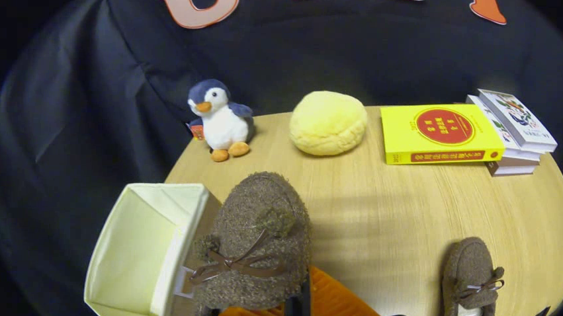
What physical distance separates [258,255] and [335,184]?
0.318m

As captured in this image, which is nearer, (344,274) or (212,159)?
(344,274)

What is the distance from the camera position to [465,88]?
1.422 ft

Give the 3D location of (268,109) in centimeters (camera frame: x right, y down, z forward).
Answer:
(-4.7, -20.3, 77.0)

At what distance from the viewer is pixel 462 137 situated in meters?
0.319

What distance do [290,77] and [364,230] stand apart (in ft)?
1.796

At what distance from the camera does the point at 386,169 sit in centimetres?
38.6

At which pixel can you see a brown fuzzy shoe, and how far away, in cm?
(256, 240), 11.3 cm

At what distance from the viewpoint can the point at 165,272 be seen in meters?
0.321

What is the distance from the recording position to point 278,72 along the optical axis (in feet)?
2.097

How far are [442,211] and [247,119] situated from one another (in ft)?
1.621

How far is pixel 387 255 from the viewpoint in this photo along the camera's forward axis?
269 mm

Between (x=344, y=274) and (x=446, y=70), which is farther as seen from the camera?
(x=446, y=70)

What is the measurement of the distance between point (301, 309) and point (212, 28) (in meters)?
0.792

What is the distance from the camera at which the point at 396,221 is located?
30.4 centimetres

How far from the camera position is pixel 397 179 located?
0.361 m

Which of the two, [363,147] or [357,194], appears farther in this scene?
[363,147]

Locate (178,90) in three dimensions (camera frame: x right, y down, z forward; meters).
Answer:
(-0.449, -0.342, 0.830)
